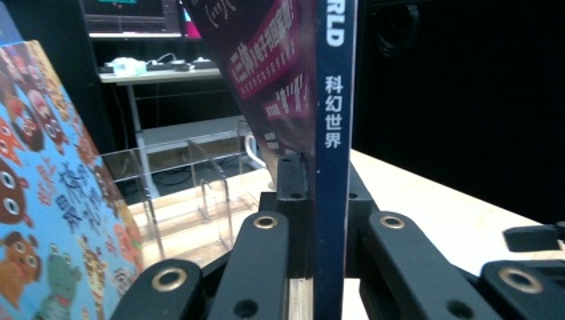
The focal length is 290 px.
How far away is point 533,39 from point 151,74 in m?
1.55

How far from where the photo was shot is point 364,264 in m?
0.08

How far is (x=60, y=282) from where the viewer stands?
0.538ft

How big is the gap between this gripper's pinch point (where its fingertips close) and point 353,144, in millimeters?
1580

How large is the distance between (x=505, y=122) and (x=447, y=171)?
332 mm

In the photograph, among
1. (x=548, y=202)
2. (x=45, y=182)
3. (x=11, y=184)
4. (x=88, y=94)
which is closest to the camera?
(x=11, y=184)

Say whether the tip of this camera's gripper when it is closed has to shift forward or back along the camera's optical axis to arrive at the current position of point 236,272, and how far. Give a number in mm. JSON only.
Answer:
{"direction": "back", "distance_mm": 59}

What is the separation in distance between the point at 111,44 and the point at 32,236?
5.824 feet

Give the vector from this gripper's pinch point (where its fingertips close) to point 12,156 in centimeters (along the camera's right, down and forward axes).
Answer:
(-16.7, -1.0, 5.3)

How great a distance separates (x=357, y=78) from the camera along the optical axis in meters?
1.52

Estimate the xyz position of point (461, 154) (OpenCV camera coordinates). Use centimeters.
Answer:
(80.3, -3.2, 129.5)

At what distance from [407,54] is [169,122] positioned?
58.32 inches

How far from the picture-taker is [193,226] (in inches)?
17.18

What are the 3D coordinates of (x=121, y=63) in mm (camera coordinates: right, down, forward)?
(-705, -427, 1255)

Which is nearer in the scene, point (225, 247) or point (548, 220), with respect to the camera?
point (225, 247)

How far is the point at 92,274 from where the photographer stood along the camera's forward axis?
0.21 metres

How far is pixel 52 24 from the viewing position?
4.145 ft

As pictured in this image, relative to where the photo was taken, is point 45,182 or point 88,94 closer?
point 45,182

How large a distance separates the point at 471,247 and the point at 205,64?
1.53m

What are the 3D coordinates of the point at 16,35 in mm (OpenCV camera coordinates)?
(-248, -117, 269)

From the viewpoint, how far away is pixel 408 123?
58.94 inches

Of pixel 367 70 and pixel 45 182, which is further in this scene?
pixel 367 70

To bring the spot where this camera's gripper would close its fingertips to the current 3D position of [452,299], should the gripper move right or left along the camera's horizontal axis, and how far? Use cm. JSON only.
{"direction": "right", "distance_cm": 1.9}

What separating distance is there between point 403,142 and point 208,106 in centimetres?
128.3

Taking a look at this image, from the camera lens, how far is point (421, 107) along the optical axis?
1.42 m

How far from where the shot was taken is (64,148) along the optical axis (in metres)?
0.25

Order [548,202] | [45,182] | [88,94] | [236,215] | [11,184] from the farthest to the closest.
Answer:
[88,94]
[548,202]
[236,215]
[45,182]
[11,184]
